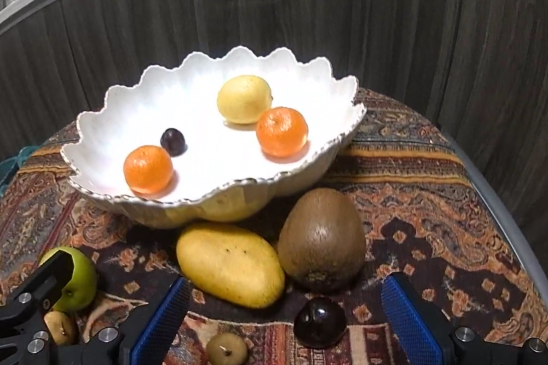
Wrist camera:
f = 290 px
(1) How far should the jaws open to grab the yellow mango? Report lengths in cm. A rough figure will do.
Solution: Around 5 centimeters
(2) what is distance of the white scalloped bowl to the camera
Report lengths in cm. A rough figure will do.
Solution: Around 27 centimeters
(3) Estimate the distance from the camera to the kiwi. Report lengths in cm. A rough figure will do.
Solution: Around 15 centimeters
